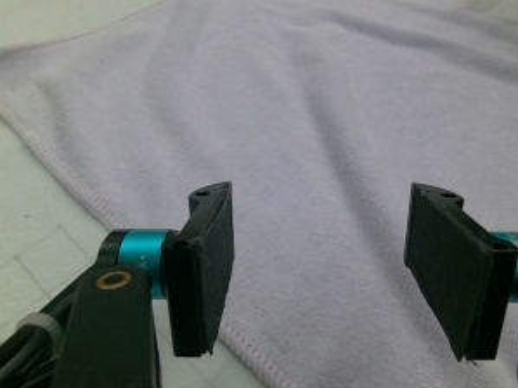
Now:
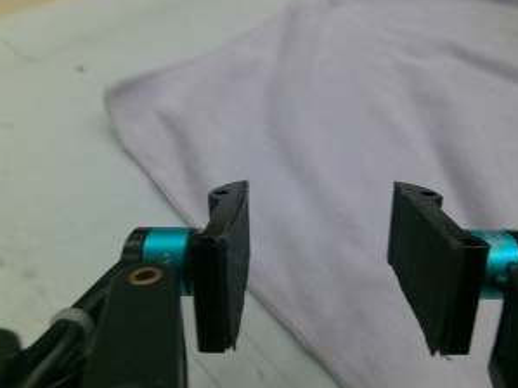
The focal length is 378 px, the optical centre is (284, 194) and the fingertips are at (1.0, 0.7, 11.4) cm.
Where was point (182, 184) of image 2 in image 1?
[51, 141]
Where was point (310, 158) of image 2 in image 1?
[184, 113]
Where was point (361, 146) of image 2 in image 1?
[236, 102]
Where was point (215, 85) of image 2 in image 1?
[99, 55]
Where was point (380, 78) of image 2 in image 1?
[263, 44]
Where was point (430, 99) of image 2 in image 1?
[309, 59]
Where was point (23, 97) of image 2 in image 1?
out of view
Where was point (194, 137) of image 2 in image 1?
[69, 100]
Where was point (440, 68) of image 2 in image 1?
[323, 33]
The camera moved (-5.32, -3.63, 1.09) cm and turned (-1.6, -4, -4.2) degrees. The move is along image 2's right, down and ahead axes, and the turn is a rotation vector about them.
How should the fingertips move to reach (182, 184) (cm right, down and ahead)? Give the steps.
Same point in image 1: (51, 141)
Lens distortion: small
With the camera's turn undone = (51, 141) rotated by (1.6, 4, 4.2) degrees = (90, 117)
Shift in x = 90 - 182 = -92 px
Pixels from centre = 90 - 284 = -194 px
Depth = (focal length * move right - pixels from centre * move ahead) / shift = (378 * (-5.32) - (-194) * 1.09) / (-92) = (-2010.96 - (-211.46)) / (-92) = -1799.5 / (-92) = 19.6 cm
Right of the camera = (x - centre x) * depth / focal length = (182 - 284) * 19.6 / 378 = -5.3 cm
Down from the camera = (y - centre y) * depth / focal length = (184 - 194) * 19.6 / 378 = -0.5 cm
Offset = (right, down, depth) - fingertips = (-5.3, -0.5, 19.6) - (1.0, 0.7, 11.4) = (-6.3, -1.2, 8.2) cm
Between the fingers? no
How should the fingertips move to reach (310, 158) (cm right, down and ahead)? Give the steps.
Same point in image 1: (184, 113)
Lens distortion: small
With the camera's turn undone = (184, 113) rotated by (1.6, 4, 4.2) degrees = (218, 97)
Shift in x = 218 - 310 = -92 px
Pixels from centre = 218 - 284 = -66 px
Depth = (focal length * move right - pixels from centre * move ahead) / shift = (378 * (-5.32) - (-66) * 1.09) / (-92) = (-2010.96 - (-71.94)) / (-92) = -1939.02 / (-92) = 21.1 cm
Right of the camera = (x - centre x) * depth / focal length = (310 - 284) * 21.1 / 378 = 1.5 cm
Down from the camera = (y - centre y) * depth / focal length = (158 - 194) * 21.1 / 378 = -2.0 cm
Offset = (right, down, depth) - fingertips = (1.5, -2.0, 21.1) - (1.0, 0.7, 11.4) = (0.5, -2.7, 9.7) cm
Between the fingers? no
